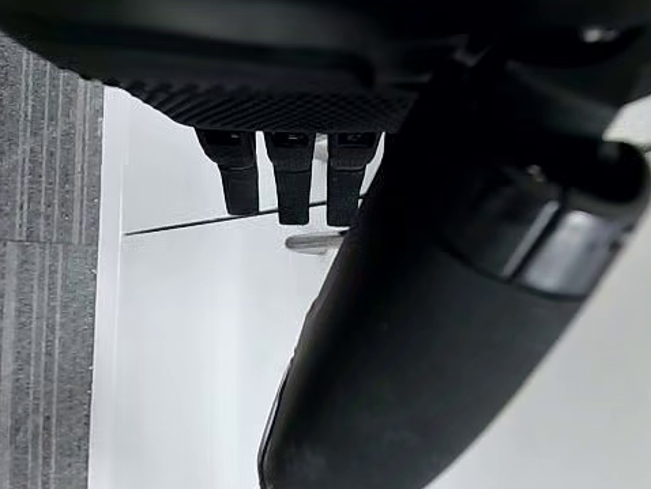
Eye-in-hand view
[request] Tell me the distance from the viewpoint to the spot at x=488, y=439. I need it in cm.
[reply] 17.8 cm.
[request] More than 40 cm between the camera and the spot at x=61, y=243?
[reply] Yes.
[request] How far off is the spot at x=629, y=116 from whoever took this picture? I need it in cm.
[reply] 15.3 cm.
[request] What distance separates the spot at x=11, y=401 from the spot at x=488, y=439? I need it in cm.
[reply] 63.9 cm.
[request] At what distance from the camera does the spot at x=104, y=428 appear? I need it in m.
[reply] 0.563 m.
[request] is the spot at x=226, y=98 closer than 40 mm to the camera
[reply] No.
